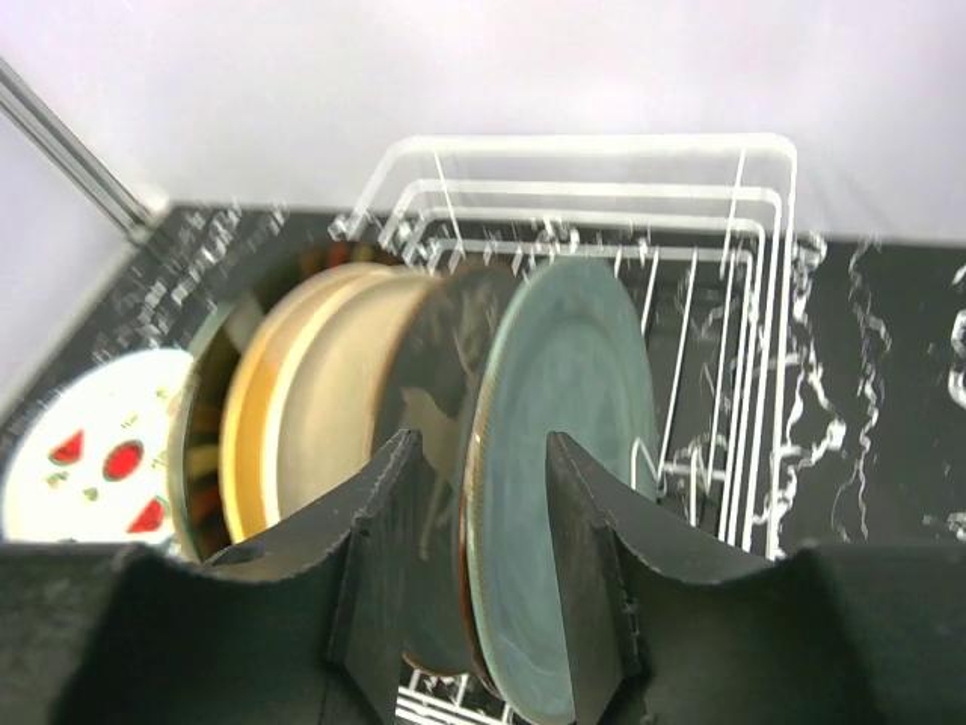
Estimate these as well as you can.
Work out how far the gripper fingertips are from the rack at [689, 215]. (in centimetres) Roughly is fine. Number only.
42
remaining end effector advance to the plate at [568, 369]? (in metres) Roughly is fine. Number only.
0.10
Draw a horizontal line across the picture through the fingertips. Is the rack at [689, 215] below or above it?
Above.
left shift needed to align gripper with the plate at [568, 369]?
No.
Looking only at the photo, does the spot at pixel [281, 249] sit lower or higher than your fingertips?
Higher.
